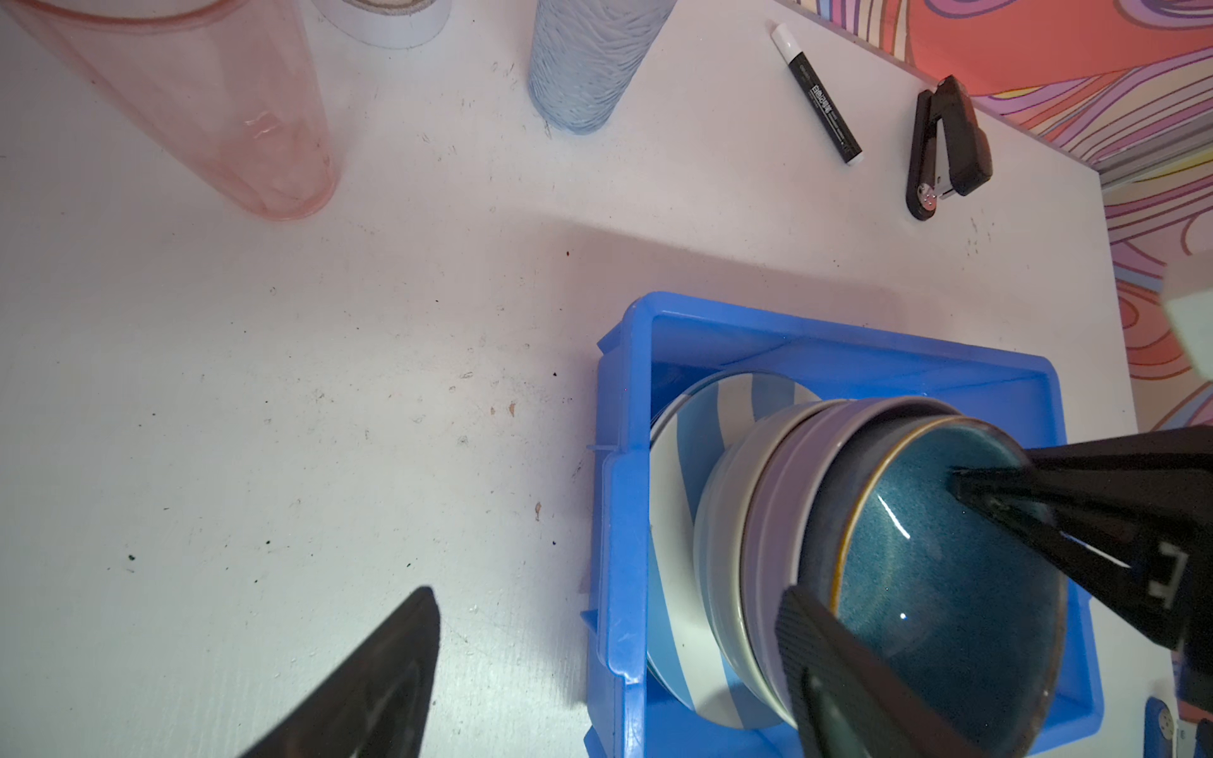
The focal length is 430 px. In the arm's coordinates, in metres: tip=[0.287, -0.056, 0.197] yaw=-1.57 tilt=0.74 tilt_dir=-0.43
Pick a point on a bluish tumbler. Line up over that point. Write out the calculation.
Bluish tumbler: pixel (591, 43)
Where the gripper would land: (500, 517)
Error right in the image ≈ 0.030 m
Error up in the image ≈ 0.253 m
Image right, in the arm's axes = (cos(yaw), sin(yaw)) = (cos(-1.57), sin(-1.57)) = (0.001, -1.000)
Image up, in the arm's axes = (-sin(yaw), cos(yaw)) = (1.000, 0.001)
Move = error right × image right + error up × image up = 0.030 × (0.001, -1.000) + 0.253 × (1.000, 0.001) = (0.253, -0.030) m
Target = tip + move = (0.287, -0.056) + (0.253, -0.030) = (0.540, -0.086) m
Length of the move = √(0.253² + (-0.030)²) = 0.255 m
Lined up before moving (within 0.02 m)? 0.255 ≥ 0.02, so no
